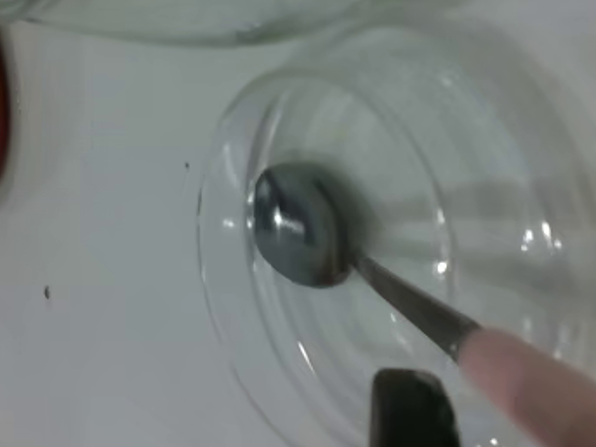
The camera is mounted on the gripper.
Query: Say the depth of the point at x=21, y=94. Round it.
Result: 0.35 m
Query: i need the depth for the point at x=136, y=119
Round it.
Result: 0.29 m
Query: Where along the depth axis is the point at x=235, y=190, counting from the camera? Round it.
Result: 0.26 m
